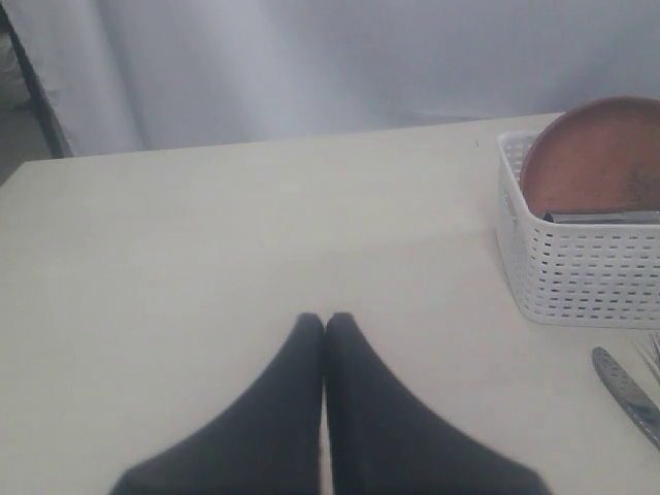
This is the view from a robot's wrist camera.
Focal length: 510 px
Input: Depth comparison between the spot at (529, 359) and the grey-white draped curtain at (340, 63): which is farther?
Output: grey-white draped curtain at (340, 63)
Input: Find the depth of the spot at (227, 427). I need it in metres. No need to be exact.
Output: 0.07
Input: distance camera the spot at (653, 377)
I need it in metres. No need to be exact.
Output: 0.33
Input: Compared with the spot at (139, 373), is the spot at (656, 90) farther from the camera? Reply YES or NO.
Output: YES
